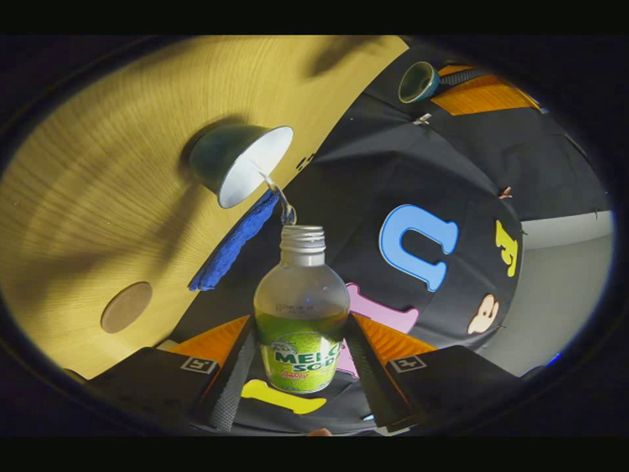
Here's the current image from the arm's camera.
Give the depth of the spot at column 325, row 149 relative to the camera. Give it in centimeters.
70.8

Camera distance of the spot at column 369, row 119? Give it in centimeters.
60.4

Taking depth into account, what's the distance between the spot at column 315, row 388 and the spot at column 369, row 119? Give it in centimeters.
84.6

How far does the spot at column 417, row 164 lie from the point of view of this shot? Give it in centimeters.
60.2

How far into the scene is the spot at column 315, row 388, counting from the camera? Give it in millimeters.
109

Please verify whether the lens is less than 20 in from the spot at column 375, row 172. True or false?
false

